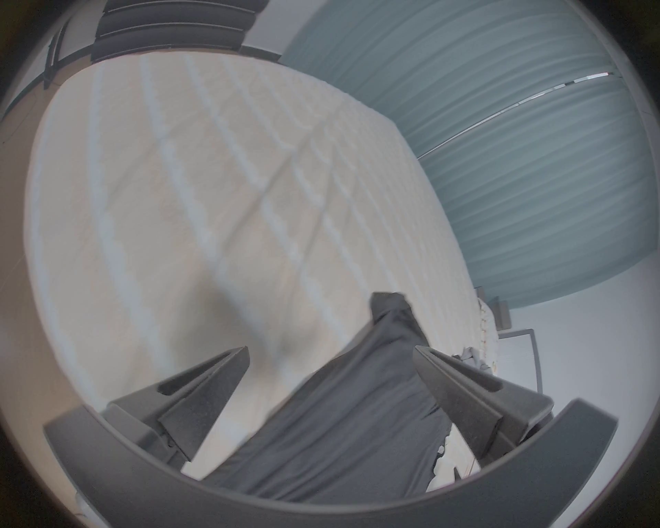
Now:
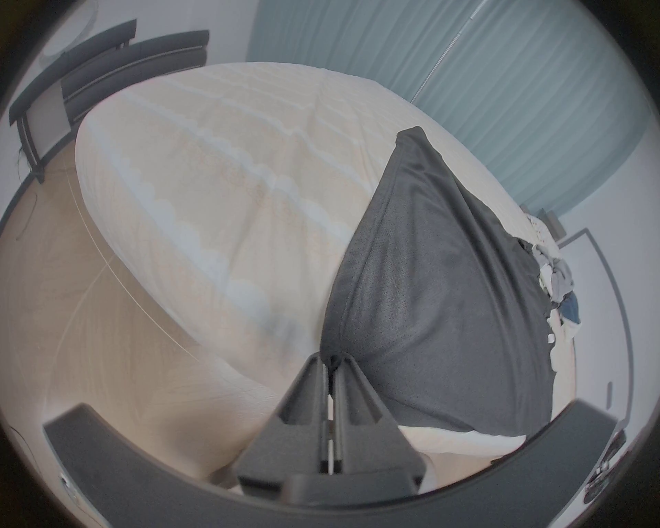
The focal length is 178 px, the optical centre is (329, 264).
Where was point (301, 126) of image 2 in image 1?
[225, 228]
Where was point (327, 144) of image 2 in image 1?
[244, 267]
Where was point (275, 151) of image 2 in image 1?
[170, 284]
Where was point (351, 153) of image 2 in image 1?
[272, 281]
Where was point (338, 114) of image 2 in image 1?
[298, 195]
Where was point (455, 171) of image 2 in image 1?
[413, 275]
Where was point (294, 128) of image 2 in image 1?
[213, 232]
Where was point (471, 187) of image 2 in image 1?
[422, 295]
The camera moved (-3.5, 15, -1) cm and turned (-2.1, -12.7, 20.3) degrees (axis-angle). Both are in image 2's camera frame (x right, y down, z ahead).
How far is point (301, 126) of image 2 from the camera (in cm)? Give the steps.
Match in image 1: (225, 228)
Lens distortion: too large to triangulate
Depth ≈ 17.4 cm
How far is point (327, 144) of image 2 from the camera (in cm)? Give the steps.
Match in image 1: (244, 267)
Lens distortion: too large to triangulate
Depth ≈ 17.6 cm
